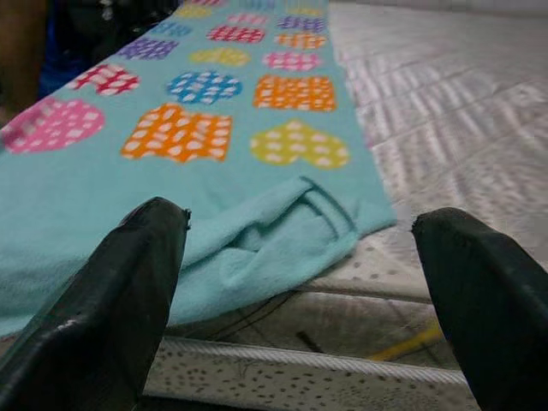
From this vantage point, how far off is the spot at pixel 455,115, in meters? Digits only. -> 0.579
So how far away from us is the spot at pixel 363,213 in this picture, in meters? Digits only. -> 0.359
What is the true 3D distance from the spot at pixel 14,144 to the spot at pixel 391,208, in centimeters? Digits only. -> 45.8
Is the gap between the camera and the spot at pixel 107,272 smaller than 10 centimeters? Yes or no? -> yes
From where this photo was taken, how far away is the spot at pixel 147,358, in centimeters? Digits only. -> 7.4
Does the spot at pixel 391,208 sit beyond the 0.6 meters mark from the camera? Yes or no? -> no
